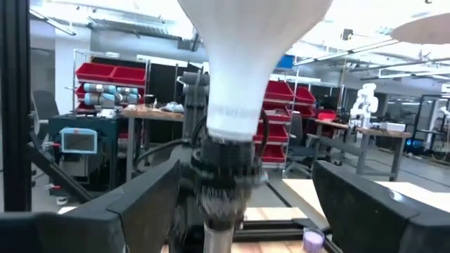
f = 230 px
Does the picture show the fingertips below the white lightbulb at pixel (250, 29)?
yes
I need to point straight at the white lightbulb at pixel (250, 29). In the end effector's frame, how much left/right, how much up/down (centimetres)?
right: 0.2 centimetres and up: 6.2 centimetres
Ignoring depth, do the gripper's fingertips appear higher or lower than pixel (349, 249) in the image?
higher
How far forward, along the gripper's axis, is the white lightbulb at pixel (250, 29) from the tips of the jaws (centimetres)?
3.1 centimetres
